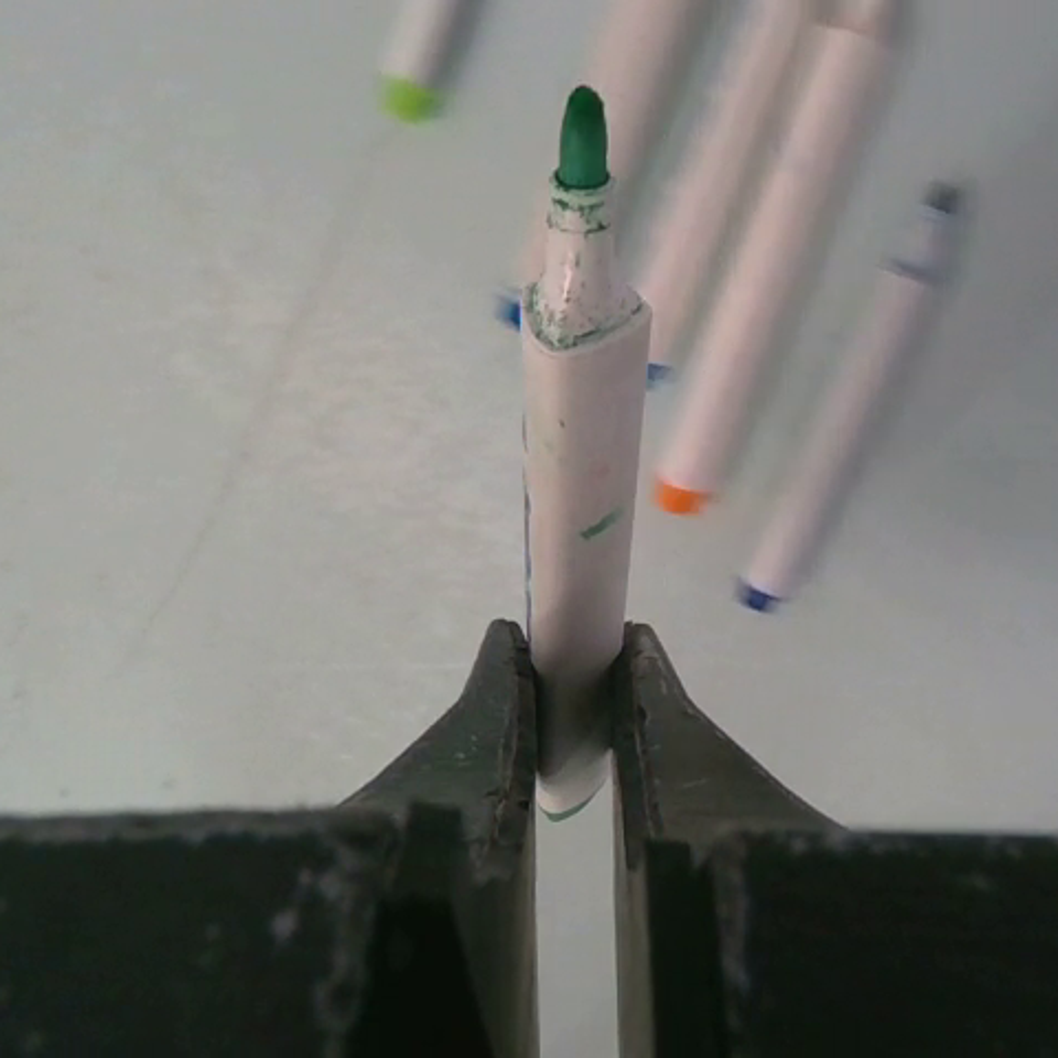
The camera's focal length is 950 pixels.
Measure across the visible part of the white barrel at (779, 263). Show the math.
True span ≈ 1.5 cm
Edge pixels: (737, 248), (810, 274)
Span in the image = √((810 - 737)² + (274 - 248)²) = 77 px
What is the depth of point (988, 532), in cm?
18.3
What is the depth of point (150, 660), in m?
0.270
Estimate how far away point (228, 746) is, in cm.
26.9
